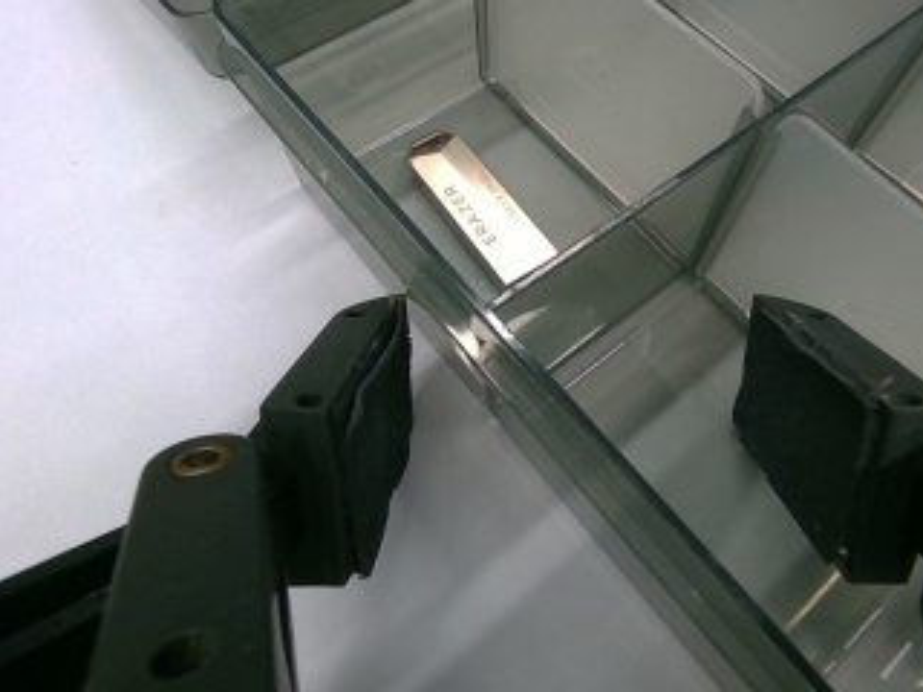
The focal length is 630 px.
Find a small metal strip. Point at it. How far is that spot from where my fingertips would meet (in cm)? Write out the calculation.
Where the fingertips would meet: pixel (596, 382), depth ≈ 11.2 cm
Small metal strip: pixel (511, 249), depth ≈ 11.4 cm
Ahead = object depth - fingertip depth = 11.4 - 11.2 = 0.2 cm
Right of the fingertips ≈ -1.5 cm
Down from the fingertips ≈ -2.4 cm
Total distance = √(ahead² + right² + down²) = √(0.2² + (-1.5)² + (-2.4)²) = 2.8 cm
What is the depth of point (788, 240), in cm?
9.3
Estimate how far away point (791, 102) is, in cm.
8.3
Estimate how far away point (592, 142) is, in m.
0.12
